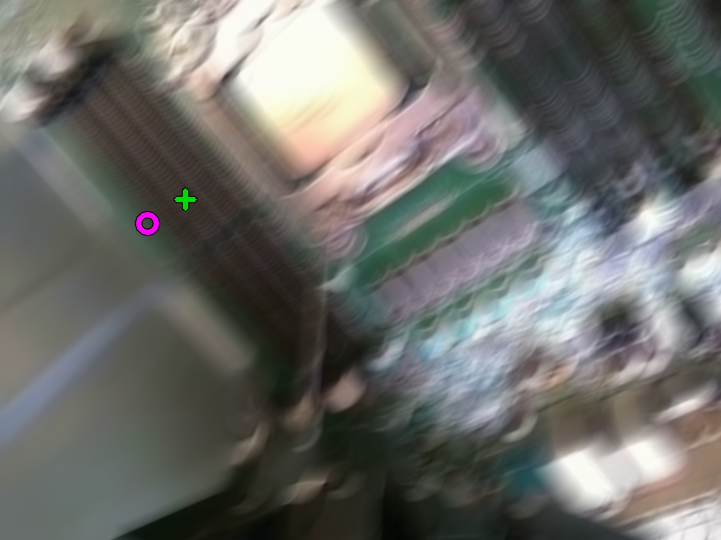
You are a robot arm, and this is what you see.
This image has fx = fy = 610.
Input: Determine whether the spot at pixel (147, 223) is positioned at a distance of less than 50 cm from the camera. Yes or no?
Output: yes
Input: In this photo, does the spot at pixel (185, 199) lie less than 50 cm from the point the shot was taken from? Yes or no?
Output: yes
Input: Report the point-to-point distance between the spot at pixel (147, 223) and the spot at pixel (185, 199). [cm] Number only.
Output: 2.0
